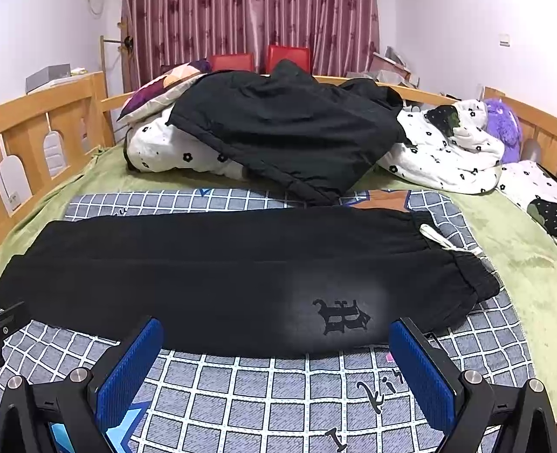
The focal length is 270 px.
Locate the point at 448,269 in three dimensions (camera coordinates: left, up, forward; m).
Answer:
(-0.274, -0.066, 0.361)

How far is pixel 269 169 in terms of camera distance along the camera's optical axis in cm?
56.5

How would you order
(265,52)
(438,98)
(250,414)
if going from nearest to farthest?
(250,414) < (438,98) < (265,52)

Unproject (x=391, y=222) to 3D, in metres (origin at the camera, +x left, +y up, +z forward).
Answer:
(-0.230, 0.010, 0.509)

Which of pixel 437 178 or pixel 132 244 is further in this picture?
pixel 437 178

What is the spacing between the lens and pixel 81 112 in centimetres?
83.0

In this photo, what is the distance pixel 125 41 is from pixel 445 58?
8.925 ft

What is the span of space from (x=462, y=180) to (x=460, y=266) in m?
0.522

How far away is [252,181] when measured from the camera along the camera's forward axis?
2.191 ft

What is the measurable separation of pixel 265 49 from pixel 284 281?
230.0cm

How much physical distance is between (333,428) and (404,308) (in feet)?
0.618

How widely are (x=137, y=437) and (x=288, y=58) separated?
2.408 meters

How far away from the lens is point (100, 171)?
83.5 cm

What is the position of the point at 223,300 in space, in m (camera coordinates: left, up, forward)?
(0.073, -0.097, 0.340)

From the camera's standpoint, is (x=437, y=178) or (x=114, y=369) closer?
(x=114, y=369)

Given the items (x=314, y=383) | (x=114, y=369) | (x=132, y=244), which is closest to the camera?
(x=114, y=369)

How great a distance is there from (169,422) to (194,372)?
7.3cm

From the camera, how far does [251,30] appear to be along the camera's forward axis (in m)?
1.832

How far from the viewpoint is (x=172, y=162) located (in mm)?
678

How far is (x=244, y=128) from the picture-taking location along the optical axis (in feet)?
1.863

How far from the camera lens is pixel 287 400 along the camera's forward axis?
245 millimetres

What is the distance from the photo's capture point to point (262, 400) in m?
0.244

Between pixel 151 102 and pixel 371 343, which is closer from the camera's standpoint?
pixel 371 343
